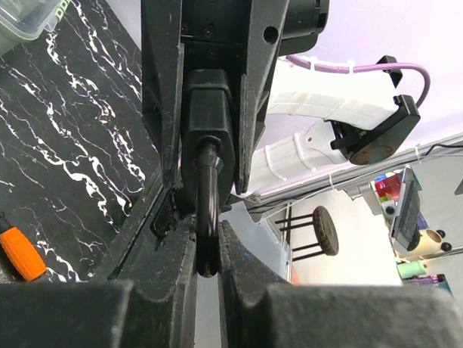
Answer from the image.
What distance is the orange handle from the camera at? Roughly is fine. Say it as you would aloud.
Thirty-six centimetres
Report the longest visible dimension of the orange handle. Roughly is fine. Say it as you would aloud.
Six centimetres
